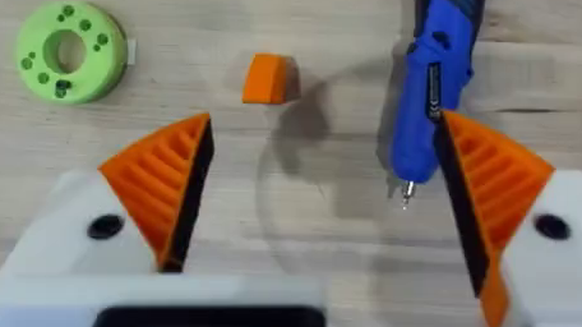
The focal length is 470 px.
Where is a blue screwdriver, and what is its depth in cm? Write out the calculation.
Position in the image: (452, 4)
Endpoints: (406, 64), (471, 76)
Size in the image = √((471 - 406)² + (76 - 64)²) = 66 px
True size ≈ 5.4 cm
Depth = focal length · true size / size in the image = 470 · 5.4 / 66 = 38.5 cm
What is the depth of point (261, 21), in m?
0.411
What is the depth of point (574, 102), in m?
0.402
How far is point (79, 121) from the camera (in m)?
0.416
